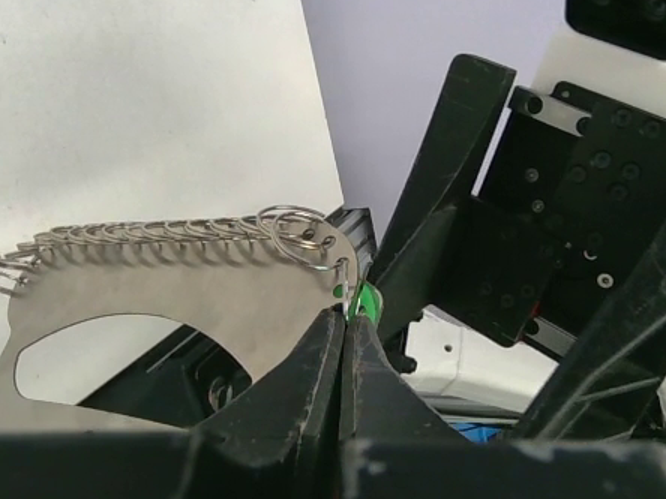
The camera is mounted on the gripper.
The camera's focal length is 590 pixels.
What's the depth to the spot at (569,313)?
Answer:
8.6 inches
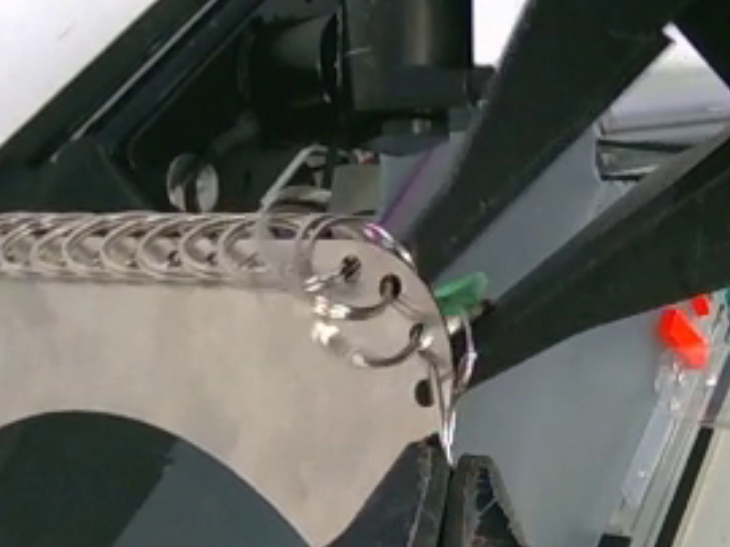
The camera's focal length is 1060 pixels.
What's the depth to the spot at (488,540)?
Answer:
4.1 inches
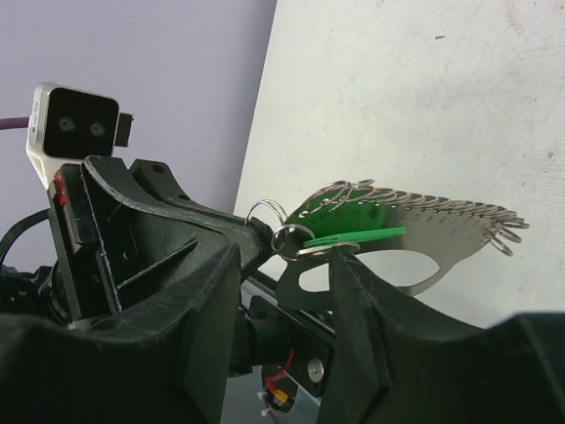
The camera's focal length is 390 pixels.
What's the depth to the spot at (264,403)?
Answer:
22.7 inches
